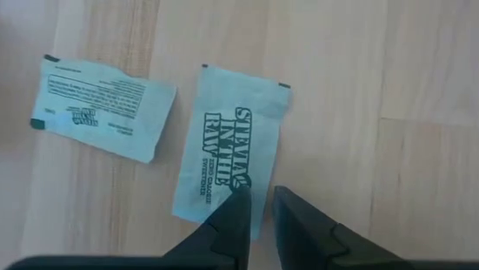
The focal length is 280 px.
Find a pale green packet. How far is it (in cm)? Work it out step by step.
Position in the image: (102, 107)
Edge pixels: (88, 143), (112, 67)
Size in the image = sqrt((112 - 88)^2 + (143 - 67)^2) = 80 px
True size ≈ 3.2 cm
Distance from the camera = focal length * true size / size in the image = 280 * 3.2 / 80 = 11.2 cm
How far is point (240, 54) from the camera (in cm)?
11.0
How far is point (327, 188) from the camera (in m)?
0.104
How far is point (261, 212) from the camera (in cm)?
10.6
